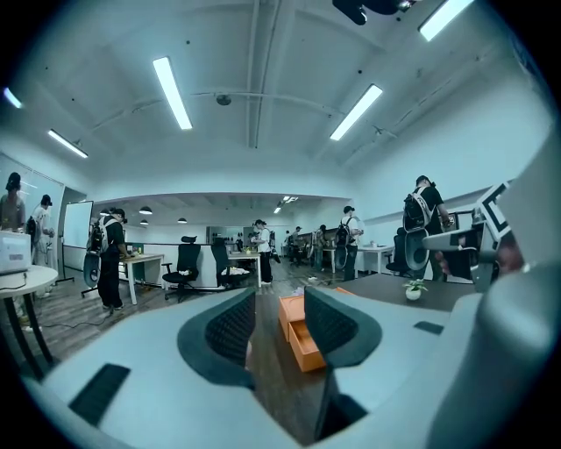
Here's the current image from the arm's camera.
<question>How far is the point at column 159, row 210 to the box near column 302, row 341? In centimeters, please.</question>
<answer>652</answer>
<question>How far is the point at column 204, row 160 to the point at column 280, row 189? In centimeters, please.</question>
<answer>199</answer>
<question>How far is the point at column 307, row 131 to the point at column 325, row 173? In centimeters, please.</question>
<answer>122</answer>
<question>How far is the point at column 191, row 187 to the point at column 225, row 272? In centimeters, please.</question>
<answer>205</answer>
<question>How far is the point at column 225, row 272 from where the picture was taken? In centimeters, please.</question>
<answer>215</answer>
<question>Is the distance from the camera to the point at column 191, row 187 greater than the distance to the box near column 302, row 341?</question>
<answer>Yes</answer>
